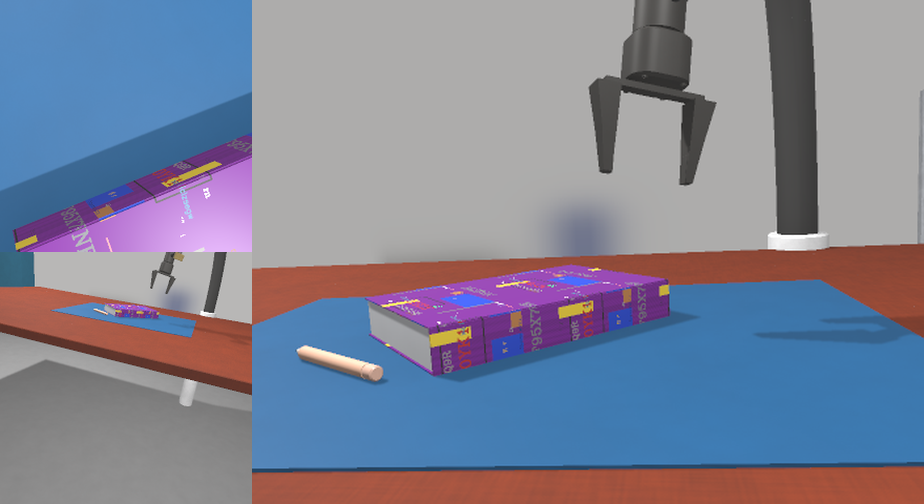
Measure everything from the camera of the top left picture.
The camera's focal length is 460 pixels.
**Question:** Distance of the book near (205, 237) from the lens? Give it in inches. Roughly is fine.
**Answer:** 10 inches

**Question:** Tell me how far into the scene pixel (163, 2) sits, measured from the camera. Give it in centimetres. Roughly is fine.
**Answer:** 26 centimetres

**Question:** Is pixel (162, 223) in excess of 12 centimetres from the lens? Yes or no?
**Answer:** Yes

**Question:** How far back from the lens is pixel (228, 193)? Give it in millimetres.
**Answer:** 245 millimetres

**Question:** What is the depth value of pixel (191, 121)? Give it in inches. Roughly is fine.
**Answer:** 11 inches

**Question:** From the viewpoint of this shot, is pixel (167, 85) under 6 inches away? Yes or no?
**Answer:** No

